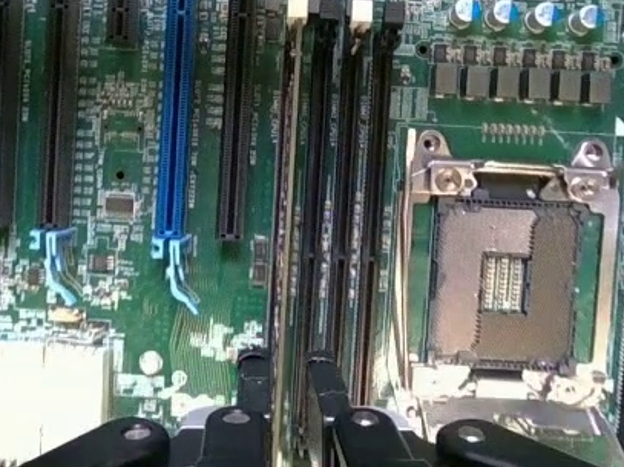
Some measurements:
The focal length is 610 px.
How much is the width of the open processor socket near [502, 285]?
74 millimeters.

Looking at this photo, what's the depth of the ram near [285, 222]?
207 millimeters.

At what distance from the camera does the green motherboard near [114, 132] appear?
211 millimeters.

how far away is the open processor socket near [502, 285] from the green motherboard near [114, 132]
145 millimeters.

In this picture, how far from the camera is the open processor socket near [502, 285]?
208 millimeters.

